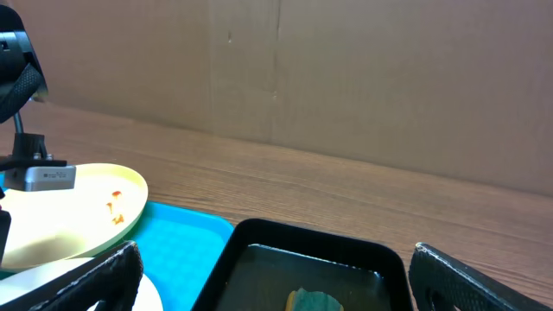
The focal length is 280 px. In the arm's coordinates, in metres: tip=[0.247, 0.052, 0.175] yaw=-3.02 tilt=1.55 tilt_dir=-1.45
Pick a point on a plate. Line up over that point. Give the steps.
Plate: at (64, 228)
Spot straight below the gripper: below the picture
Gap right in the picture: about -0.251 m
Gap up in the picture: about 0.201 m
Picture right, in the arm's axes = (cos(yaw), sin(yaw)) = (cos(-3.02), sin(-3.02)) = (-0.993, -0.121)
Picture up, in the arm's axes = (-sin(yaw), cos(yaw)) = (0.121, -0.993)
Move = gap right * picture right + gap up * picture up = -0.251 * (-0.993, -0.121) + 0.201 * (0.121, -0.993) = (0.274, -0.169) m
New position = tip + move = (0.247, 0.052) + (0.274, -0.169) = (0.521, -0.117) m
Length of the move = sqrt(0.274^2 + (-0.169)^2) = 0.322 m
Lined up already (within 0.02 m)? 0.322 >= 0.02, so no
